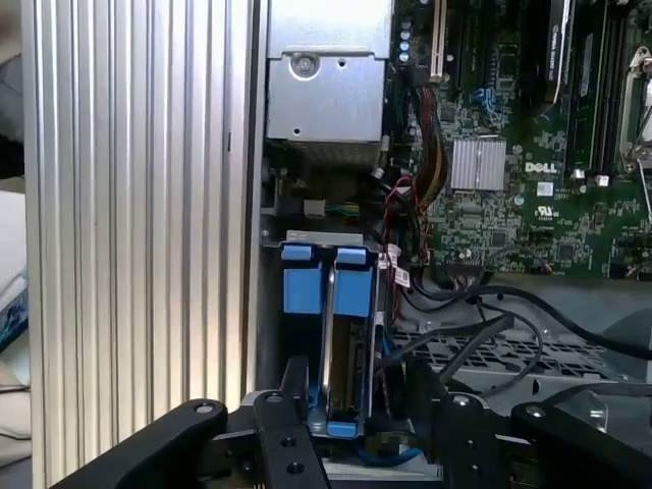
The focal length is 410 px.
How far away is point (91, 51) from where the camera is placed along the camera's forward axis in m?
0.395

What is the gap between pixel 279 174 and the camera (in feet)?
0.814

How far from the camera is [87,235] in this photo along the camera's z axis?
15.97 inches

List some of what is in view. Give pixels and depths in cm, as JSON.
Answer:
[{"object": "disk", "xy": [341, 342], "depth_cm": 24.3}, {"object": "motherboard", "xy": [529, 195], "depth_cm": 35.0}]

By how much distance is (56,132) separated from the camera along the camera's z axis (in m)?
0.403

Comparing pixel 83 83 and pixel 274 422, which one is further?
pixel 83 83

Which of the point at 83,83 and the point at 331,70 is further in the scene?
the point at 83,83

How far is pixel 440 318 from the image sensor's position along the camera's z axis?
37.6 cm

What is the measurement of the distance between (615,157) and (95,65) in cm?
48.7

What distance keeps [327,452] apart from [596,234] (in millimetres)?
291

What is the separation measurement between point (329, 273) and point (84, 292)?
0.988 ft

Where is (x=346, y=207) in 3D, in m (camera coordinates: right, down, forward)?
(0.016, -0.032, 0.303)

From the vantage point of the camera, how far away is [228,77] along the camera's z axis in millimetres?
386

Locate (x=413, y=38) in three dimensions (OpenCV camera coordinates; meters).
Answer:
(0.076, -0.183, 0.347)

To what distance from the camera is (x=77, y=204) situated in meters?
0.409

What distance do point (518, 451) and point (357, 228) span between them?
0.750 ft

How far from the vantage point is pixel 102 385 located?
414 millimetres
